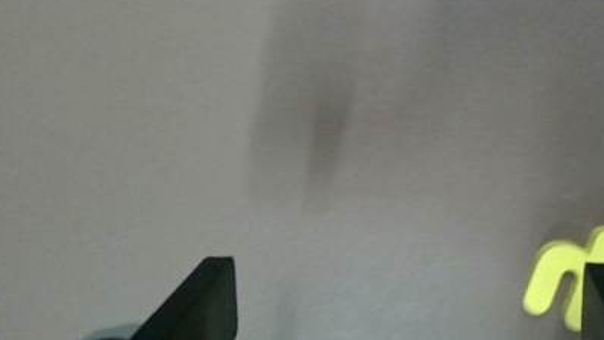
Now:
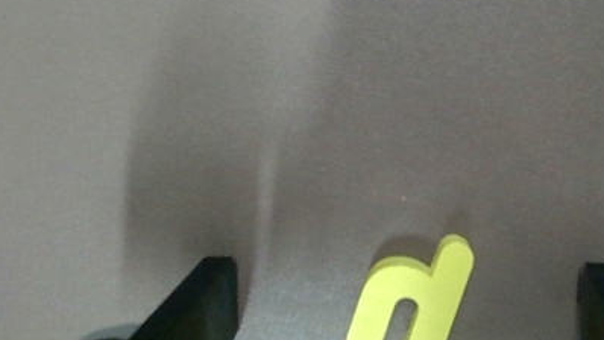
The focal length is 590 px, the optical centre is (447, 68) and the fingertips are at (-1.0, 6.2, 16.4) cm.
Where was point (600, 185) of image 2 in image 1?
out of view
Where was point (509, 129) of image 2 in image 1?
out of view
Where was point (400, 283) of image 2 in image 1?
[565, 259]
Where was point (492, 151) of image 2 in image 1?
out of view
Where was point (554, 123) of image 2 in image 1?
out of view
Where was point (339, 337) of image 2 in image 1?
[515, 299]
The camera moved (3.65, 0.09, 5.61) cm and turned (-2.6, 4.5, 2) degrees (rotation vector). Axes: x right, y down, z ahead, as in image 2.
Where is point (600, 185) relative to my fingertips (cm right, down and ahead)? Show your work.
Match in image 1: out of view, so can't triangulate
Depth by eye ≈ 14.9 cm
Right of the camera = (x - centre x) * depth / focal length = (600 - 447) * 14.9 / 590 = 3.9 cm
Down from the camera = (y - centre y) * depth / focal length = (185 - 68) * 14.9 / 590 = 3.0 cm
Offset = (right, down, depth) - fingertips = (3.9, 3.0, 14.9) - (-1.0, 6.2, 16.4) = (4.9, -3.2, -1.5) cm
Between the fingers? no
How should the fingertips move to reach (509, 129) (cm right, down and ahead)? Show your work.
Match in image 1: out of view, so can't triangulate
Depth by eye ≈ 14.7 cm
Right of the camera = (x - centre x) * depth / focal length = (509 - 447) * 14.7 / 590 = 1.5 cm
Down from the camera = (y - centre y) * depth / focal length = (129 - 68) * 14.7 / 590 = 1.5 cm
Offset = (right, down, depth) - fingertips = (1.5, 1.5, 14.7) - (-1.0, 6.2, 16.4) = (2.5, -4.7, -1.7) cm
Between the fingers? no
